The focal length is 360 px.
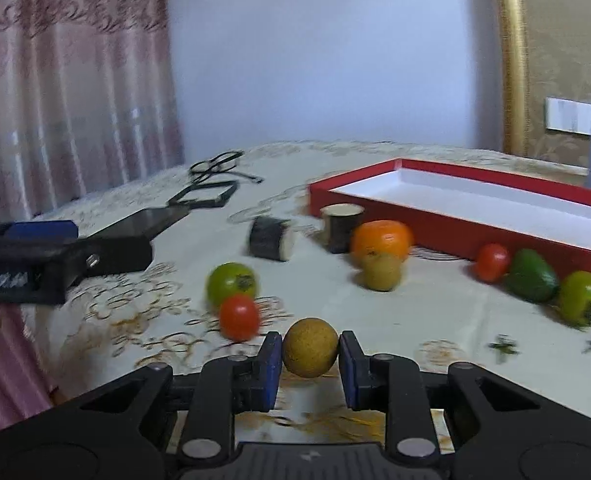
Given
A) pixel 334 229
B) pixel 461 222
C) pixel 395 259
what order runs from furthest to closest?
pixel 334 229, pixel 461 222, pixel 395 259

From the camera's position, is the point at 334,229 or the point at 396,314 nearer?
the point at 396,314

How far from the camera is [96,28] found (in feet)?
3.345

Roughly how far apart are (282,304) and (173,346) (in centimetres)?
7.7

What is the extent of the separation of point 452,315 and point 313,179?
383mm

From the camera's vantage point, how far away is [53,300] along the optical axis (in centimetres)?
11.2

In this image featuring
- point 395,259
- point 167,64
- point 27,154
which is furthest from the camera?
point 167,64

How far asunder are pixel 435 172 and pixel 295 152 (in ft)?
1.337

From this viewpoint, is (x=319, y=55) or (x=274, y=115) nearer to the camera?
(x=319, y=55)

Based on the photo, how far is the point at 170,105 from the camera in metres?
1.388

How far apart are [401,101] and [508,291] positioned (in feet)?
3.167

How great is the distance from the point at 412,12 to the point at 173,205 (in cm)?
93.7

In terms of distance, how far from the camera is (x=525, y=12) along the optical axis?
27.67 inches

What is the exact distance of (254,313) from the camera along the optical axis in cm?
20.4

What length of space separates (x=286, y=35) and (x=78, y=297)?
44.85 inches

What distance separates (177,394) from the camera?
84 mm

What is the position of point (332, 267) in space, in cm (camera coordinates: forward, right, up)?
(28.2, 2.9, -2.1)

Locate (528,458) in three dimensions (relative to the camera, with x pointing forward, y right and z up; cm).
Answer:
(4.4, 3.9, -3.7)

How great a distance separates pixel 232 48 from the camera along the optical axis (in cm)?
121.2

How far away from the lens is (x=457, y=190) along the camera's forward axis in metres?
0.435

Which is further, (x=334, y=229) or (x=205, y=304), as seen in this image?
(x=334, y=229)

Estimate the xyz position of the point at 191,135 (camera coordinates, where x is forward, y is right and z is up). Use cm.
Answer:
(143.0, -43.0, 43.3)

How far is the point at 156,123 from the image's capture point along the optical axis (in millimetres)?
1375
